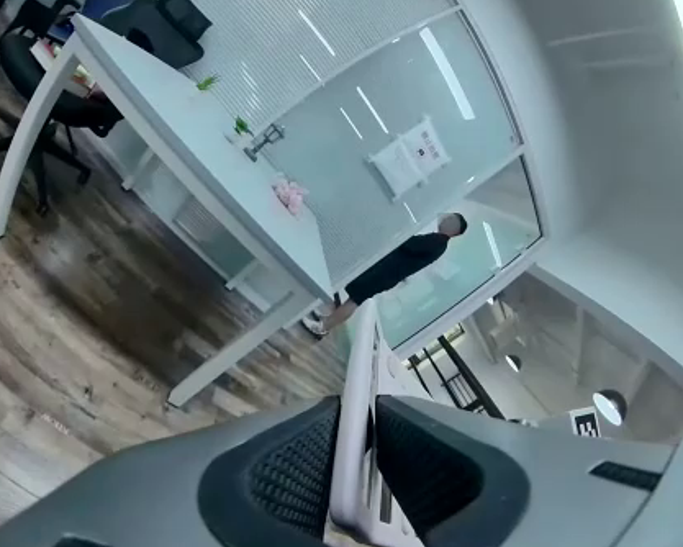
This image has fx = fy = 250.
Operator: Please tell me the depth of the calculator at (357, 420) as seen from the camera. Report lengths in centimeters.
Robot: Looks like 9.6cm.
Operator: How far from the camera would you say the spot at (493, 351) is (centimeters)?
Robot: It's 504.5cm away.
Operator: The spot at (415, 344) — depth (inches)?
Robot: Roughly 91.1in from the viewpoint.
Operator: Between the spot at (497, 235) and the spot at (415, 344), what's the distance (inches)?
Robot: About 54.2in.
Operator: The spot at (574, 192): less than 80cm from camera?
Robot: No.
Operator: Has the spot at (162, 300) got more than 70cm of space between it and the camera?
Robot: Yes.
